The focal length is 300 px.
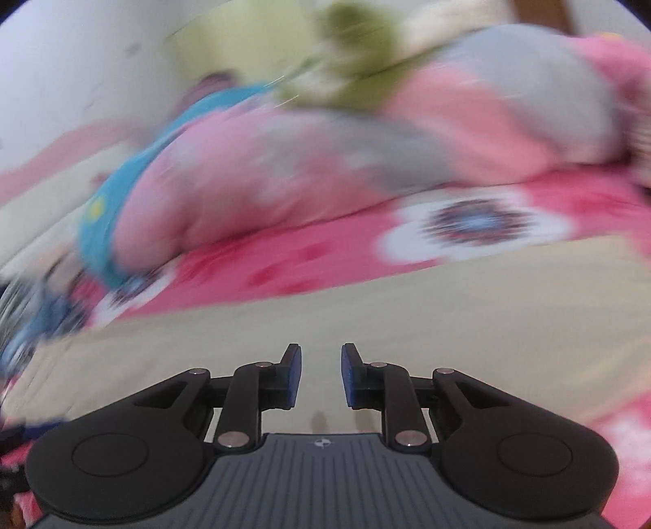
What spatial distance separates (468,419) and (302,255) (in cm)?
36.5

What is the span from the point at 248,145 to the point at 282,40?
180.1 centimetres

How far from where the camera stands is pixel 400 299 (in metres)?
0.27

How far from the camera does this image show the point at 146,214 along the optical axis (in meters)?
0.49

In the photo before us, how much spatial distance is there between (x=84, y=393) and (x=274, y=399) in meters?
0.34

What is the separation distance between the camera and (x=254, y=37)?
5.082 feet

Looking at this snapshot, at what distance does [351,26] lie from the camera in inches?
11.30

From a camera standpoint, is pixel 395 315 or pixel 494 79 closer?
pixel 395 315

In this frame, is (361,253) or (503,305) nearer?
(503,305)

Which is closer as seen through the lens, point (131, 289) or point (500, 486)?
point (500, 486)

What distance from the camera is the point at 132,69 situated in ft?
4.30

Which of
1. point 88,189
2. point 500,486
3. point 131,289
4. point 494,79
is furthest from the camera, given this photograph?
point 88,189

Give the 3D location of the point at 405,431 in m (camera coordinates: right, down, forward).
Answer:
(0.019, 0.034, 0.062)

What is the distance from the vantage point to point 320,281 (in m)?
0.35

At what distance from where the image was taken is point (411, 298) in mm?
265

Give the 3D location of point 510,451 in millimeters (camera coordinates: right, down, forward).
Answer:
(40, 37, 48)

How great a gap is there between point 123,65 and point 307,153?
185.2 centimetres

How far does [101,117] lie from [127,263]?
1287 mm

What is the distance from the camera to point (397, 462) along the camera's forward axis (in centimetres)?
5.1

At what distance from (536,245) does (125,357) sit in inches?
19.59

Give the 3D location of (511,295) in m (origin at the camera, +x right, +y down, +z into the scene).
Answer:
(0.159, 0.013, 0.222)

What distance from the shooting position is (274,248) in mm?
454

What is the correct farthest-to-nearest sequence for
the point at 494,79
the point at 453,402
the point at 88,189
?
1. the point at 88,189
2. the point at 494,79
3. the point at 453,402
